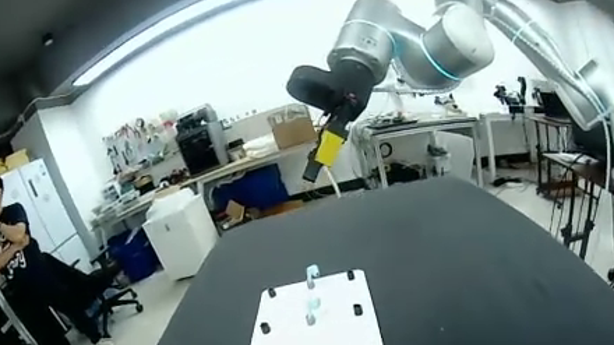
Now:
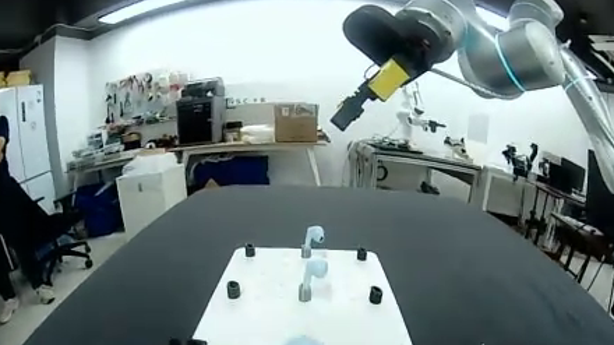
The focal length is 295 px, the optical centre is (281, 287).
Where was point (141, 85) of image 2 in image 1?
[136, 131]
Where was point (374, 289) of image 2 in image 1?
[356, 306]
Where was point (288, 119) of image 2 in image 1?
[283, 125]
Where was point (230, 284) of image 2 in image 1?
[262, 325]
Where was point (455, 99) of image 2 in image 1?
hidden
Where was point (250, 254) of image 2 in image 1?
[272, 295]
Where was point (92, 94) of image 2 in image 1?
[93, 152]
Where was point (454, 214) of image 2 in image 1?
[439, 199]
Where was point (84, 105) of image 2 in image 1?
[88, 164]
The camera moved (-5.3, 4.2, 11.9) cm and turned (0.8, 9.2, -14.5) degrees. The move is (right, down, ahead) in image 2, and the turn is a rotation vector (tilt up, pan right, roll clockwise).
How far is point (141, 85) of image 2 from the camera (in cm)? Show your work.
In image 1: (136, 131)
Lens distortion: too large to triangulate
Depth: about 250.7 cm
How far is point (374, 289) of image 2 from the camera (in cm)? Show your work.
In image 1: (356, 306)
Lens distortion: small
With the camera's turn undone = (356, 306) rotated by (-0.8, -9.2, 14.5) degrees = (300, 321)
Shift in x = 300 - 374 = -74 px
Pixels from centre = 300 - 281 = 19 px
Depth = (focal length * move right - pixels from centre * move ahead) / shift = (295 * (-5.3) - 19 * 11.9) / (-74) = (-1563.5 - 226.1) / (-74) = -1789.6 / (-74) = 24.2 cm
